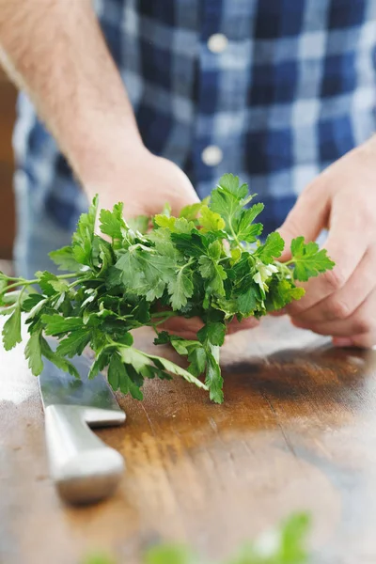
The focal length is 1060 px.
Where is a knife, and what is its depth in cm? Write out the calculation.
Location: (74, 433)
Edge pixels: (52, 341), (91, 501)
Size in pixels = √((91 − 52)² + (501 − 341)²) = 165 px
Physical size ≈ 8.8 cm
Distance = focal length × physical size / size in pixels = 1060 × 8.8 / 165 = 56.5 cm
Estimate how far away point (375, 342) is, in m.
0.753
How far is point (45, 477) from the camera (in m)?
0.561
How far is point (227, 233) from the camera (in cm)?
65.4
